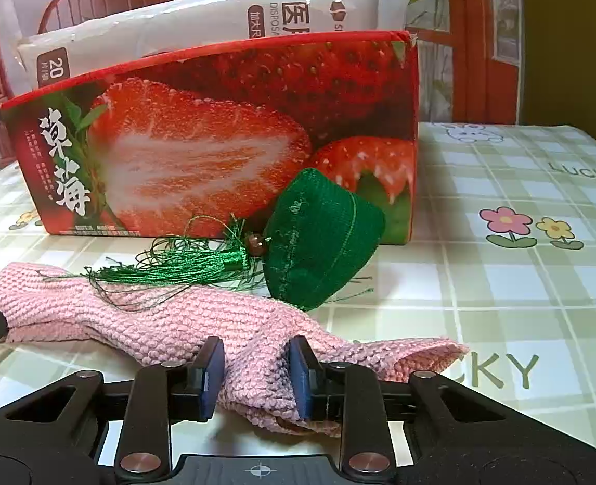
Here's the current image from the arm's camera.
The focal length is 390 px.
distance camera the spot at x=379, y=141 206 mm.
Please compute the straight-line distance between the spot at x=8, y=82 and the spot at x=554, y=218. Close to 1058 mm.
Work out how far the spot at x=379, y=141 is from the spot at x=439, y=220. Approximately 89 mm.
Range to the spot at x=292, y=173? Around 227 mm.
